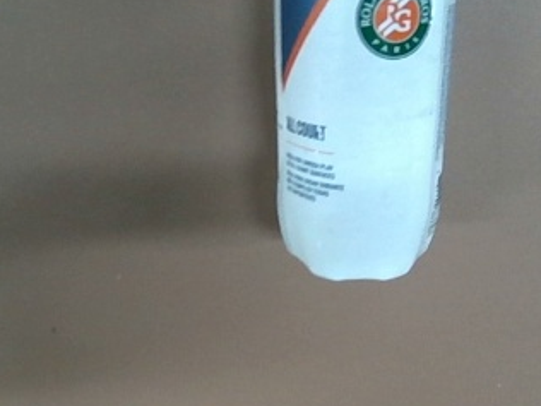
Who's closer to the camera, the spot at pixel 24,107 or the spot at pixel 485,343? spot at pixel 24,107
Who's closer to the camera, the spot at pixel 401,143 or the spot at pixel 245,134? spot at pixel 401,143
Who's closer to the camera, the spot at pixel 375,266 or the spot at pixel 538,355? spot at pixel 375,266
